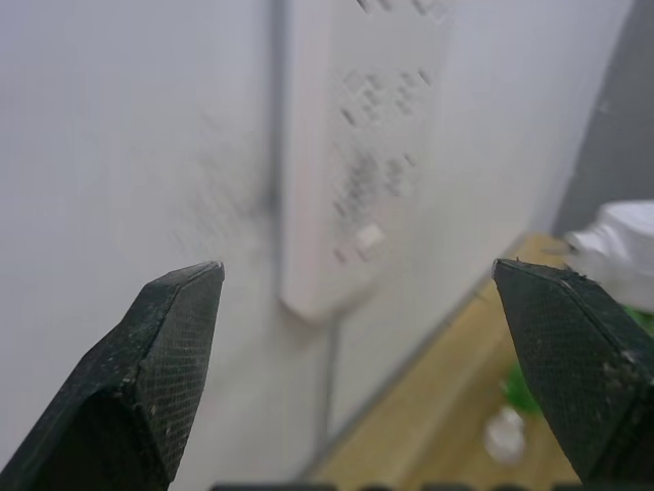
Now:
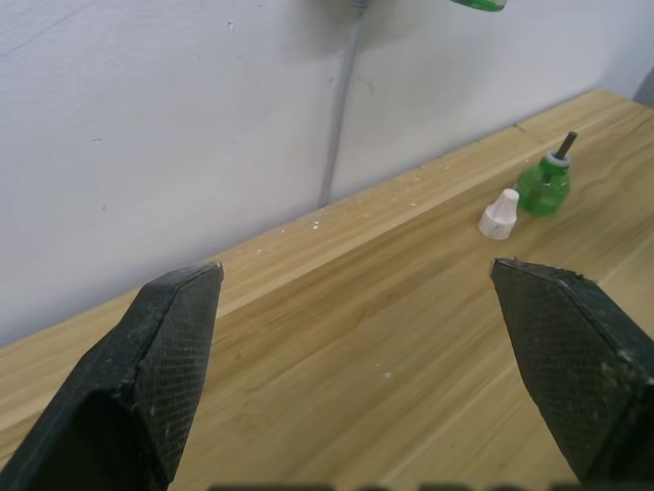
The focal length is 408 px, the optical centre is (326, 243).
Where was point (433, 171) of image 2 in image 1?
[419, 378]
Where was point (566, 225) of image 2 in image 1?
hidden
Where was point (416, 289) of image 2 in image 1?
out of view
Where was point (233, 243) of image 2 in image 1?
out of view
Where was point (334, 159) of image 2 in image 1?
[326, 418]
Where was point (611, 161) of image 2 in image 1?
hidden
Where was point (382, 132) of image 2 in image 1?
[367, 370]
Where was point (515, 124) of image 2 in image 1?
[475, 292]
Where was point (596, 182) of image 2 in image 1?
hidden
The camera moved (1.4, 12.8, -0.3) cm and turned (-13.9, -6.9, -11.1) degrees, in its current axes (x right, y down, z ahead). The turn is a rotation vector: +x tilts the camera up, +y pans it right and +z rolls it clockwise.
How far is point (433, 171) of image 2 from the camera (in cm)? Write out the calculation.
Same point in image 1: (419, 378)
Lens distortion: small
With the camera's turn undone = (419, 378) rotated by (13.9, 6.9, 11.1) degrees = (448, 297)
Disparity in y = 297 - 171 = 126 px
Pixels from centre = 297 - 243 = 54 px
Depth = (focal length × move down - pixels from centre × move ahead) / disparity = (408 × 12.8 - 54 × (-0.3)) / 126 = (5222.4 - (-16.2)) / 126 = 5238.6 / 126 = 41.6 cm
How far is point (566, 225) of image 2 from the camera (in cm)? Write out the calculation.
Same point in image 1: hidden, so can't triangulate
Depth ≈ 36.5 cm
